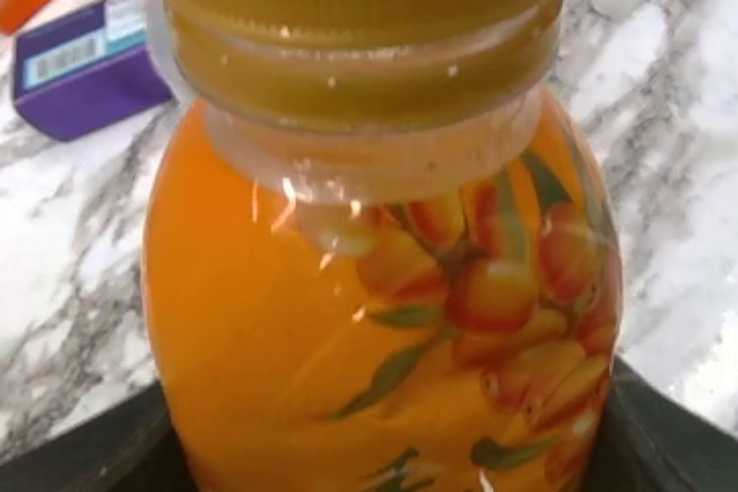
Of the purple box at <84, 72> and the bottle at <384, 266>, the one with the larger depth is the purple box.
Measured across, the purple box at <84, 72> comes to 7.4 cm.
